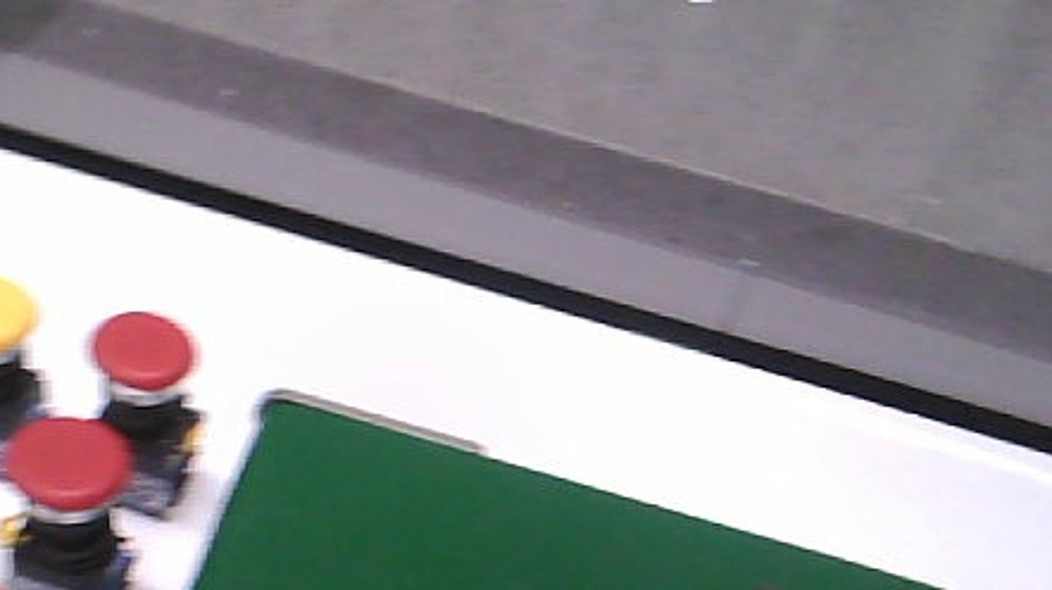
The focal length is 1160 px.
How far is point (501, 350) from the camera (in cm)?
55.2
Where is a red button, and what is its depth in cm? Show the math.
Pixel: (143, 350)
Endpoints: (94, 352), (193, 352)
Apparent size = 193 - 94 = 99 px
Actual size ~ 3.4 cm
Distance = focal length * actual size / apparent size = 1160 * 3.4 / 99 = 39.8 cm
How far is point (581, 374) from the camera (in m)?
0.549
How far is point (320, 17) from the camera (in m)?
0.555
